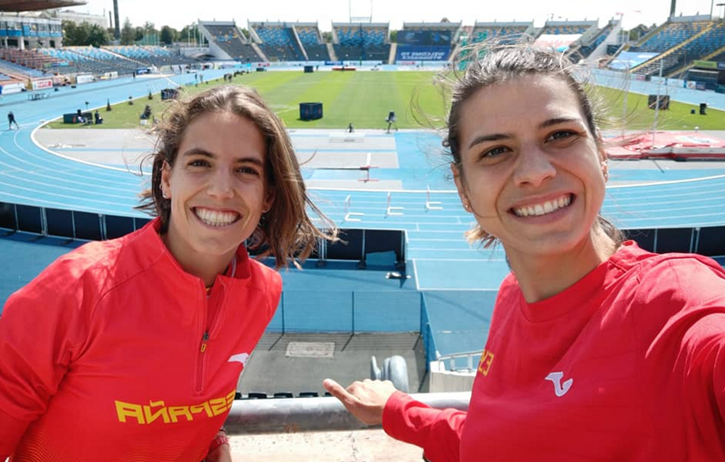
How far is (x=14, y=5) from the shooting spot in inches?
2865

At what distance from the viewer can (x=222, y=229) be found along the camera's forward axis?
218 cm

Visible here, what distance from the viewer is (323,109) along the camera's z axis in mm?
40799

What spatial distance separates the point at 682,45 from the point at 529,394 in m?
77.2

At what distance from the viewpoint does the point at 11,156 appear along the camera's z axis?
27.0m

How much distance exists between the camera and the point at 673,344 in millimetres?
1235

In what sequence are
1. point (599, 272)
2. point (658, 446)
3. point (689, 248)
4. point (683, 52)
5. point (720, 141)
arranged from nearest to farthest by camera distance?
point (658, 446), point (599, 272), point (689, 248), point (720, 141), point (683, 52)

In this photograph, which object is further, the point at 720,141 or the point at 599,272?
the point at 720,141

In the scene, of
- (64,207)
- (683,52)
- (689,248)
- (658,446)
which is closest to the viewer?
(658,446)

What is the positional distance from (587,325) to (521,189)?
408 millimetres

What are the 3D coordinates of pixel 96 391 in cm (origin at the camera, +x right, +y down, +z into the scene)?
(-83, 50, 193)

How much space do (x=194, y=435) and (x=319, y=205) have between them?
51.4 feet

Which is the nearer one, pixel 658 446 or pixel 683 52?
pixel 658 446

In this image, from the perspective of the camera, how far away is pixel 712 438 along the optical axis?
3.75ft

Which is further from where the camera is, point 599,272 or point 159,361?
point 159,361

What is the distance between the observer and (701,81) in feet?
190

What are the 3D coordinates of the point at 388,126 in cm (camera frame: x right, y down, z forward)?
(145, -580, 3423)

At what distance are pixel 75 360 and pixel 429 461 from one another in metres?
1.26

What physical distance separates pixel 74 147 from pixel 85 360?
3030cm

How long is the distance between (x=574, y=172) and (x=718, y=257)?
15.5 meters

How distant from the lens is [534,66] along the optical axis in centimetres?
175

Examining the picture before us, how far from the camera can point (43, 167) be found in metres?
25.0

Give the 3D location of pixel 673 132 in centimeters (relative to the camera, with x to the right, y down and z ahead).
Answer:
(1583, -504, 3119)
